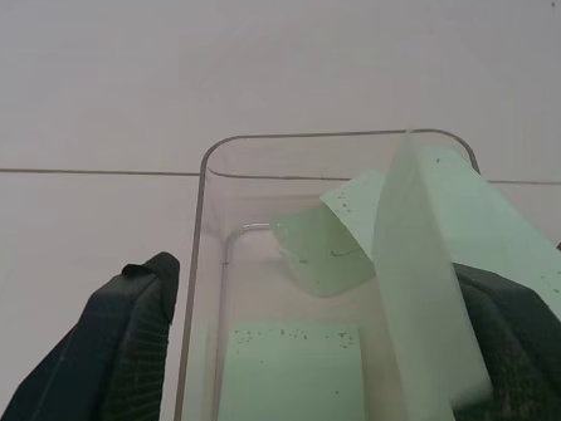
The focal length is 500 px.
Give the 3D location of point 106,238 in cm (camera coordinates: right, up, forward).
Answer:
(-8.6, -1.4, 24.1)

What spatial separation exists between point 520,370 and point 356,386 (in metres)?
0.126

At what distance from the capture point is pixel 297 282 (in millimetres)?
225

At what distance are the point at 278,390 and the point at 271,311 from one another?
0.041 metres

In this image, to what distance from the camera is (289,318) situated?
0.215 metres

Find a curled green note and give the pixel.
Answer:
(430,267)

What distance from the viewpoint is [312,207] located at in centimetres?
24.6

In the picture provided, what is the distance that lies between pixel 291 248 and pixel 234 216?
3.4cm

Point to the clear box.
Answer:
[213,166]

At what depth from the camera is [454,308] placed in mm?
80

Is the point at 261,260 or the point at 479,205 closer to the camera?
the point at 479,205

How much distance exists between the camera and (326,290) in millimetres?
221

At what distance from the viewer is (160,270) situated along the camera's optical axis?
0.092 meters

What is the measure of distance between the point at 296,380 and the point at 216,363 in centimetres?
3.8

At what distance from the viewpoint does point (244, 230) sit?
9.56 inches

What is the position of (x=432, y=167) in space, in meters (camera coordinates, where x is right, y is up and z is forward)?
(0.061, 0.017, 0.202)

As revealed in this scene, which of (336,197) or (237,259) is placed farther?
(237,259)

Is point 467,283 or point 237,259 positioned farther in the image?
point 237,259

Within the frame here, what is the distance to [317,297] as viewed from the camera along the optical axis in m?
0.220
